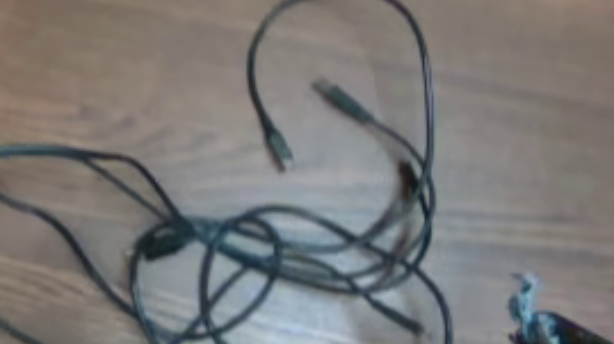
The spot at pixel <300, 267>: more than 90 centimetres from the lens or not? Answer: no
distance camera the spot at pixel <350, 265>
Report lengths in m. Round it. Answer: 0.55 metres
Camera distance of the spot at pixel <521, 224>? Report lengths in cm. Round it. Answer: 59 centimetres
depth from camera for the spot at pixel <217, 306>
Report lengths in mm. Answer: 527 millimetres
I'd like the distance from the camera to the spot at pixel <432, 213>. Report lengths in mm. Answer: 575 millimetres
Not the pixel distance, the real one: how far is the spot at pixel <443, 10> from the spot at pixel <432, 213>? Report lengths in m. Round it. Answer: 0.17 metres
